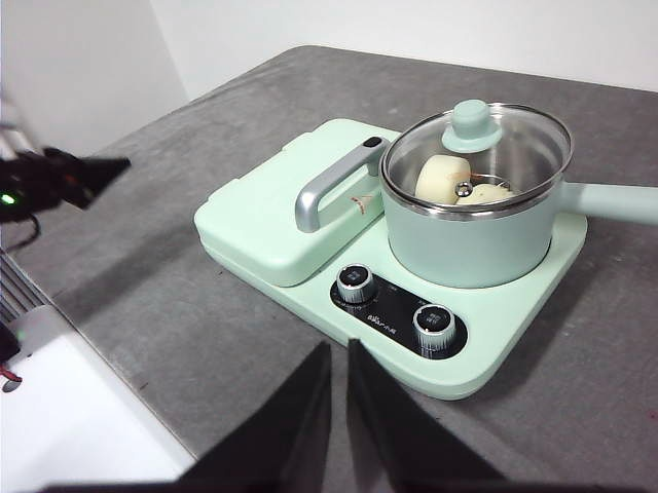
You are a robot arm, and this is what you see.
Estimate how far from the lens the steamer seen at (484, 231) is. 36.3cm
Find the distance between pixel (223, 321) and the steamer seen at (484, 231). 29.5cm
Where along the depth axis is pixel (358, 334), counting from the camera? 39.6cm
